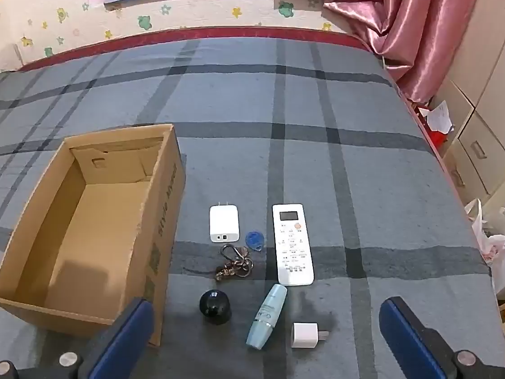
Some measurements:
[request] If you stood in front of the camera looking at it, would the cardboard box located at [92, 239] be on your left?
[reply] no
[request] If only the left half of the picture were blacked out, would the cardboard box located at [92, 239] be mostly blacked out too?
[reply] yes
